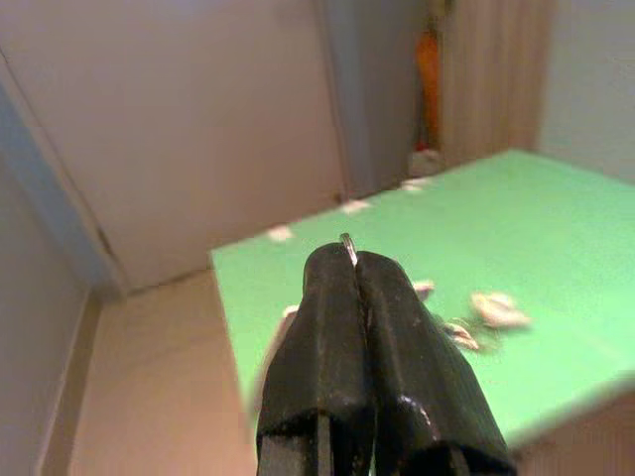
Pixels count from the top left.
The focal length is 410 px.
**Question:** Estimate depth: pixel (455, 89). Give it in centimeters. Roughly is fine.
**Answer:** About 105 cm.

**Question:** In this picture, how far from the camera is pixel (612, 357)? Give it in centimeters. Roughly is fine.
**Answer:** About 36 cm.

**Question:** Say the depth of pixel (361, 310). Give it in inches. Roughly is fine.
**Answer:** About 3 in.

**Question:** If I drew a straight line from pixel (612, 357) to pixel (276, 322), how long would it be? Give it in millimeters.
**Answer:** About 334 mm.

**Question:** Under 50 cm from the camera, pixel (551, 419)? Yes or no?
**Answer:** Yes.

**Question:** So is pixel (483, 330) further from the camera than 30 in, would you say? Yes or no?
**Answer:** No.

